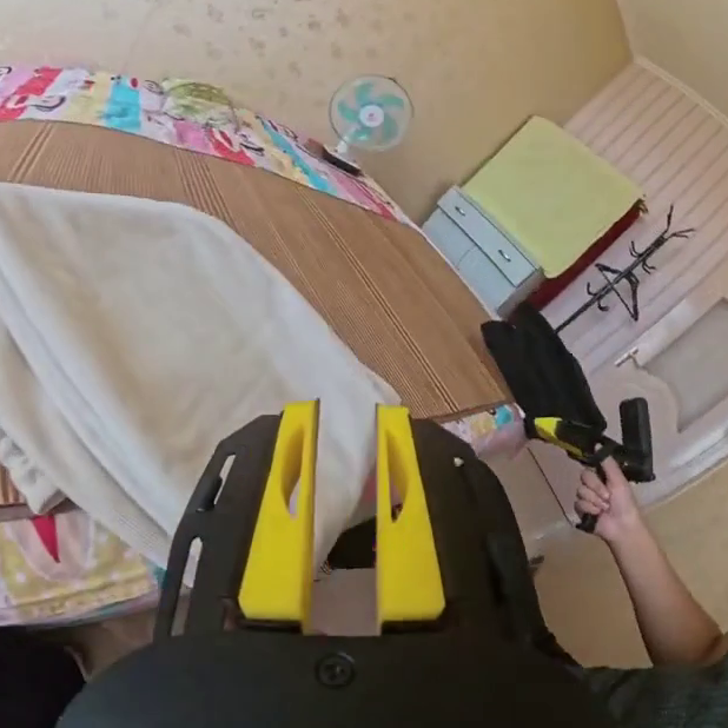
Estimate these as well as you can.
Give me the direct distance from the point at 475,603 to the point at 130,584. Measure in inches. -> 8.8 in.
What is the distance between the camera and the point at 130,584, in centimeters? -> 15.1 cm.
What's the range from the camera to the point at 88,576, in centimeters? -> 13.5 cm.
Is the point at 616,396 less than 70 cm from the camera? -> No.
